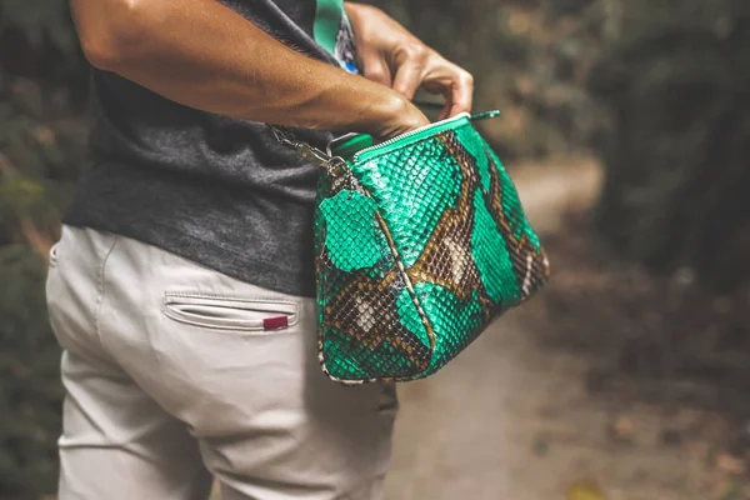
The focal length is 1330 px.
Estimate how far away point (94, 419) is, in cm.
134.9
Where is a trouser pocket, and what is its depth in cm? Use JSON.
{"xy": [230, 311], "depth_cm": 122.3}
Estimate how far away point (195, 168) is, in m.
1.227
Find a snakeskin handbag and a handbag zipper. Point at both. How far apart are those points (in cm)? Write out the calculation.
Snakeskin handbag: at (414, 249), depth ≈ 118.7 cm
Handbag zipper: at (425, 129), depth ≈ 122.1 cm
Gap across the image ≈ 11.1 cm
Depth gap = 122.1 - 118.7 = 3.4 cm
Straight-line distance = sqrt(gap across the image^2 + depth gap^2) = sqrt(11.1^2 + 3.4^2) = 11.6 cm
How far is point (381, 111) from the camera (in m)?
1.219
